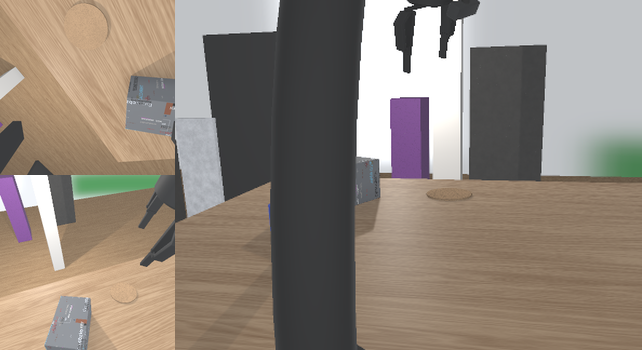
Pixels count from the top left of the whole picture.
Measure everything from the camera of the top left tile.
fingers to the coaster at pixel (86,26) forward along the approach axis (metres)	0.283
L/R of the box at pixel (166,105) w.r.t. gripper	right
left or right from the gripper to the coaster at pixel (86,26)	left
